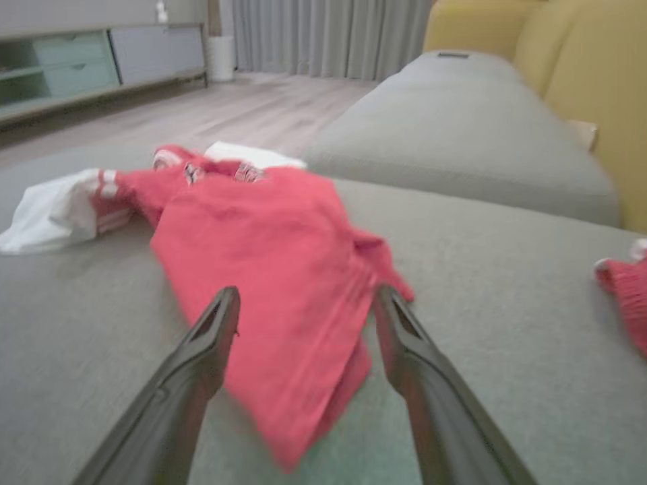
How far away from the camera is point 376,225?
12.26 inches

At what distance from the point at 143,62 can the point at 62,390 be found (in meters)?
2.71

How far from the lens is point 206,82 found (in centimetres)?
298.7

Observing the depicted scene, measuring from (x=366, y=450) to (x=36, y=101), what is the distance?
2.39 metres

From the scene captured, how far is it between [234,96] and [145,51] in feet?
2.22

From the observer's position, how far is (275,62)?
12.348ft

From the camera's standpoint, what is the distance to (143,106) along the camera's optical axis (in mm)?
2368

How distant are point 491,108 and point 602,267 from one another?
704 millimetres

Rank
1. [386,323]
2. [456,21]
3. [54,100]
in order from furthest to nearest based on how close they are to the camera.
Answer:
[456,21] > [54,100] > [386,323]

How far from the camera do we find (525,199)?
55.2 cm

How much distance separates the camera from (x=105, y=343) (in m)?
0.19

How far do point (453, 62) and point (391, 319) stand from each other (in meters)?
1.86

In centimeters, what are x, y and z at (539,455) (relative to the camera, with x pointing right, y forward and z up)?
(10.0, 14.9, -9.8)

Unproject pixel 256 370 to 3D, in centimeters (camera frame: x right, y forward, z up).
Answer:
(-2.9, 13.7, -5.5)

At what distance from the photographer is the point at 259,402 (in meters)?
0.13

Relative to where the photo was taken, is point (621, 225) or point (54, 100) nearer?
point (621, 225)

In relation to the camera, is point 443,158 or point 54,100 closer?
point 443,158

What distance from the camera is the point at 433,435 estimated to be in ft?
0.21

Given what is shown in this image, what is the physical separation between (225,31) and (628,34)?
11.797 ft

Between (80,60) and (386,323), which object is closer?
(386,323)

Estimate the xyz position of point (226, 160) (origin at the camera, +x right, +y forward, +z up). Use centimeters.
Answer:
(-10.4, 36.0, 8.8)

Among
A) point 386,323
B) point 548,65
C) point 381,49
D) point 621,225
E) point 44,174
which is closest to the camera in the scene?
point 386,323

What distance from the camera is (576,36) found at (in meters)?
1.14
